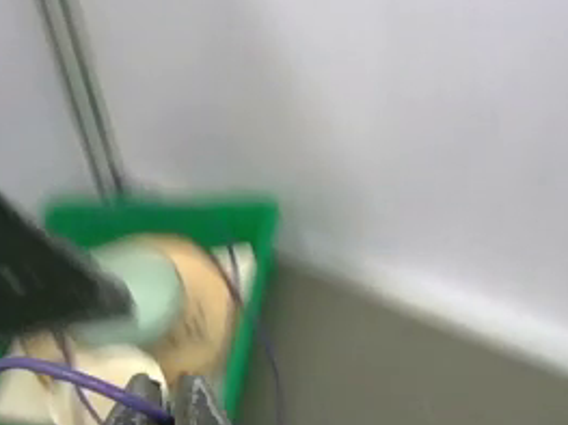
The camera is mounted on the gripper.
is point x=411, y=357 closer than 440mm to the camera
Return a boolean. False
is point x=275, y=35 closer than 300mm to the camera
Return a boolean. False
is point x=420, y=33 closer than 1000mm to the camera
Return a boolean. True
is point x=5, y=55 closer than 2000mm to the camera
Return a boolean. True
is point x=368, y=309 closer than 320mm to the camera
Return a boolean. False
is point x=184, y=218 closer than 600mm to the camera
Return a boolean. False
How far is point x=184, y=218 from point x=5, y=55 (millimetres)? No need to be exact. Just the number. 249
